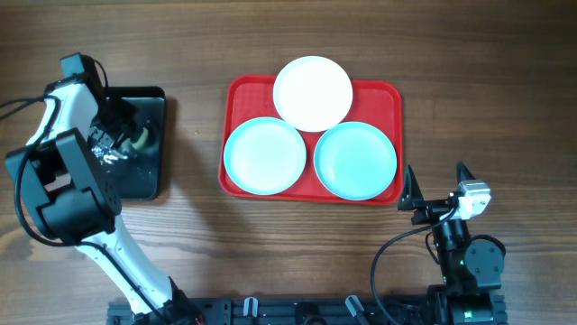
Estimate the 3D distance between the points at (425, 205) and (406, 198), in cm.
5.9
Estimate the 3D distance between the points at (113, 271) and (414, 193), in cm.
48.3
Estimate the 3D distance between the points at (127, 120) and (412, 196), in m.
0.586
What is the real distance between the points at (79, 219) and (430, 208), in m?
0.520
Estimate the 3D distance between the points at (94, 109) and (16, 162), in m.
0.192
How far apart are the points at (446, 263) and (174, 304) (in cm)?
44.9
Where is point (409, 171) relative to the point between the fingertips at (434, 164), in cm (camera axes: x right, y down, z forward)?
-5.0, 1.1, -2.2
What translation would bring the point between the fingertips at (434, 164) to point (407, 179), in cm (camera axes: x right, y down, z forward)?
-5.0, 2.6, -1.0
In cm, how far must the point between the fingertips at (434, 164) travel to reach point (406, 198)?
8.1
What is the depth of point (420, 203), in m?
0.676
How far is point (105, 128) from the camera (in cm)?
81.2
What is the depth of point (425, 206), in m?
0.681
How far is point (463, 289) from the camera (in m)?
0.619
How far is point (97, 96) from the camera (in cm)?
70.7
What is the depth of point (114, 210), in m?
0.532
